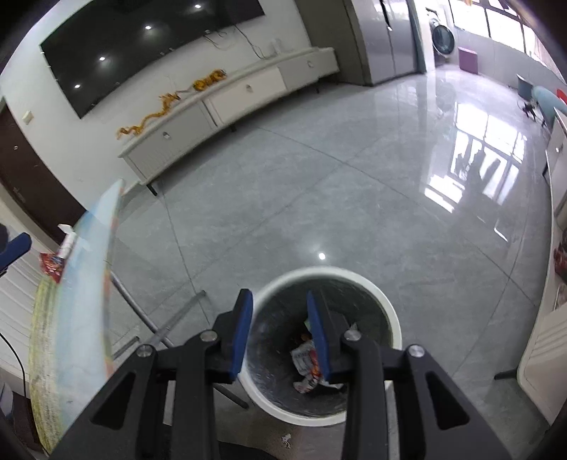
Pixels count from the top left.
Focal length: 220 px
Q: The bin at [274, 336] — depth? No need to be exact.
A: about 15 in
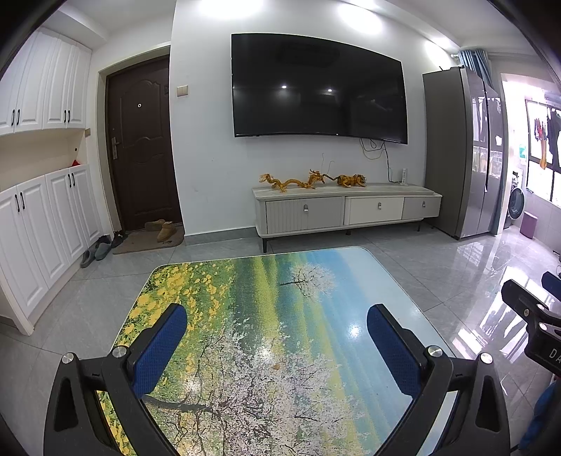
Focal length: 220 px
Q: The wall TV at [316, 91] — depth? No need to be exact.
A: about 51 in
